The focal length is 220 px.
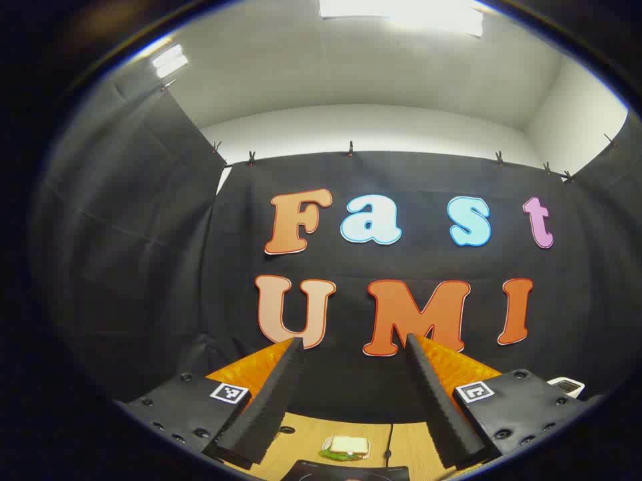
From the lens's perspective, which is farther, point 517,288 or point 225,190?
point 225,190

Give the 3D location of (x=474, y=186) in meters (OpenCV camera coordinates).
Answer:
(0.496, -0.211, 0.550)

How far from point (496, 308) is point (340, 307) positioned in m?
0.459

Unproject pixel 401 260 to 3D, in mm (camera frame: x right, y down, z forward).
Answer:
(218, 63, 549)

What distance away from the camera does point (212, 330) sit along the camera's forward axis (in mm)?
598

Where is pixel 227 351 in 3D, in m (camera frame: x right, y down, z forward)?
(-0.330, 0.413, 0.583)

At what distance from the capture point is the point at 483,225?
0.513 meters

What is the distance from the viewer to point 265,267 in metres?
0.612

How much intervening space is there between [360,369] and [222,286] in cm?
49.9

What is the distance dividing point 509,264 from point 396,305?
39.4cm

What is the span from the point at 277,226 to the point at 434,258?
462 millimetres

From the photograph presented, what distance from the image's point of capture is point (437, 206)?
55.9 centimetres

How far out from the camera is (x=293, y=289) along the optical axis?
585mm

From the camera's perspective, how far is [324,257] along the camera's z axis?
58.8cm

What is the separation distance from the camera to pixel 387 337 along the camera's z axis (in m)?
0.489

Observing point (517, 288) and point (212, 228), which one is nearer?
point (517, 288)

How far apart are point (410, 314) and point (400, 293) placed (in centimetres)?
7.1

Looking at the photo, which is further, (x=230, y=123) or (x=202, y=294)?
(x=230, y=123)

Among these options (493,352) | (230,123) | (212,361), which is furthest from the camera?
(230,123)

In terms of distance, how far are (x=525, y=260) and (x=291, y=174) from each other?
0.844 meters

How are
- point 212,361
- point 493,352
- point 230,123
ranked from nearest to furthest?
point 493,352
point 212,361
point 230,123

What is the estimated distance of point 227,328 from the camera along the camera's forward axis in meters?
0.603

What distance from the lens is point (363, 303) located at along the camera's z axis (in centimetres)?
54.2
